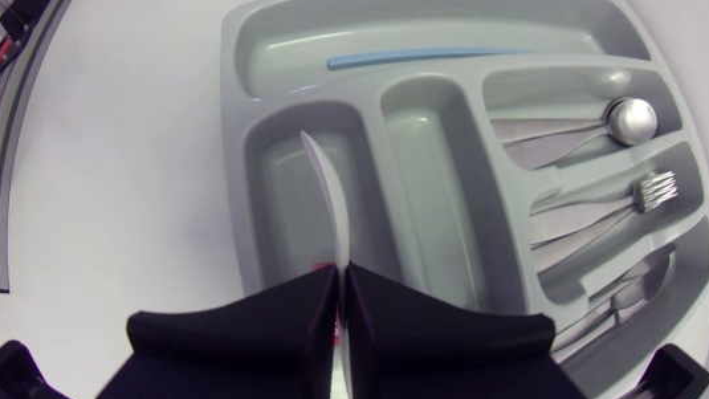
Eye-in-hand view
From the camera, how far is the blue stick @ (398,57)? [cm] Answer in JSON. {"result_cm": 18.4}
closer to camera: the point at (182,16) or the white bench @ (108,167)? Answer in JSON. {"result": "white bench @ (108,167)"}
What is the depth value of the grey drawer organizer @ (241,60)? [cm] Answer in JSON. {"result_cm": 16.0}
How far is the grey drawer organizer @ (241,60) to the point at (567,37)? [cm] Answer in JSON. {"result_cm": 29.0}
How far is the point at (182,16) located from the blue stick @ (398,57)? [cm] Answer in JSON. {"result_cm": 19.2}
